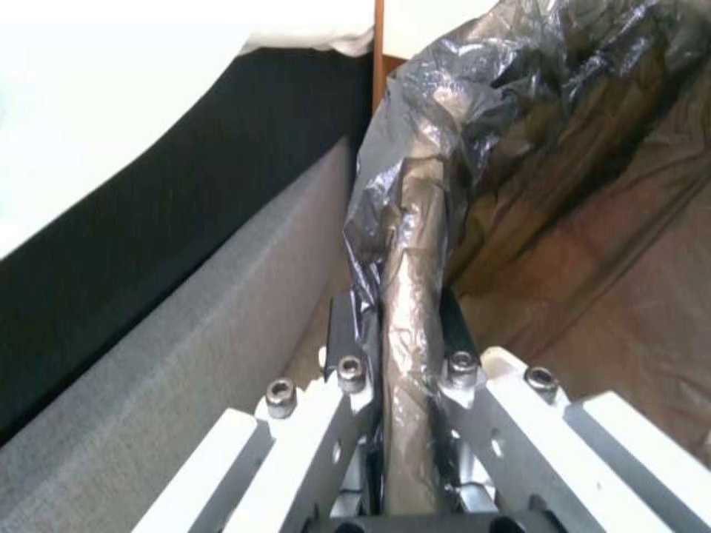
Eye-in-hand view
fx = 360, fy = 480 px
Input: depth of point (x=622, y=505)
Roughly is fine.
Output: 6 cm.
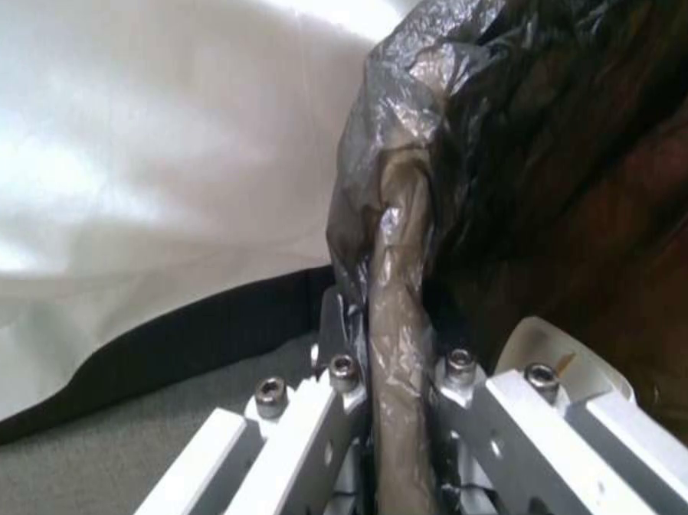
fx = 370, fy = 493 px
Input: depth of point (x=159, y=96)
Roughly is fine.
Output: 16 cm.
